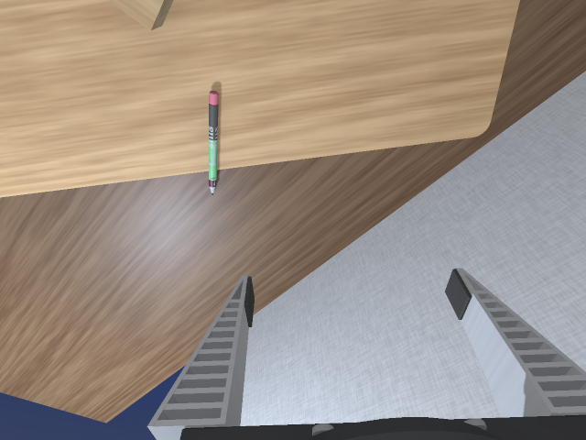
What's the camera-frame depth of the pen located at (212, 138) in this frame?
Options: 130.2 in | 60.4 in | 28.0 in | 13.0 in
13.0 in
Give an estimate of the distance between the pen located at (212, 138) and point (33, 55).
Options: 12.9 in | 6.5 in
6.5 in
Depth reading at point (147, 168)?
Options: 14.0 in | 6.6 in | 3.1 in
14.0 in
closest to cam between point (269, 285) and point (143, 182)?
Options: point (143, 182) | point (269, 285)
point (143, 182)
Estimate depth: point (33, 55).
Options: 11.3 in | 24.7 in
11.3 in
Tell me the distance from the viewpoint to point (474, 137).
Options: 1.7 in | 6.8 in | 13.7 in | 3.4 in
13.7 in
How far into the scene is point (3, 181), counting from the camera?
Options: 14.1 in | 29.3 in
14.1 in
